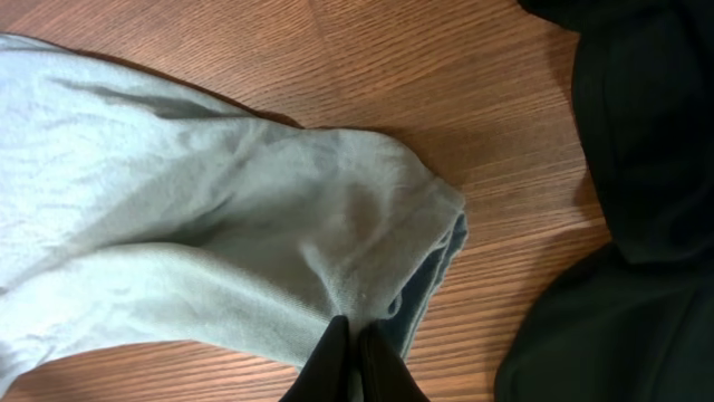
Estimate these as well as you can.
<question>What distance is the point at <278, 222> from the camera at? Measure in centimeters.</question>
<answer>Approximately 27.6 cm</answer>
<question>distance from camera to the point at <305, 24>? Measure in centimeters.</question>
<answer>Approximately 22.8 cm</answer>
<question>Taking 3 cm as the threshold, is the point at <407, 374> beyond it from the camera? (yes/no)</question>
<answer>Yes</answer>
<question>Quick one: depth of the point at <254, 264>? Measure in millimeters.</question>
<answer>Approximately 280 mm</answer>
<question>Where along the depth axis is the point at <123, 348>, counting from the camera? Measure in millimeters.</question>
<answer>Approximately 367 mm</answer>
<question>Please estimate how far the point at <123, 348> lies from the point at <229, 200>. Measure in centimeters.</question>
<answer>Approximately 22.3 cm</answer>
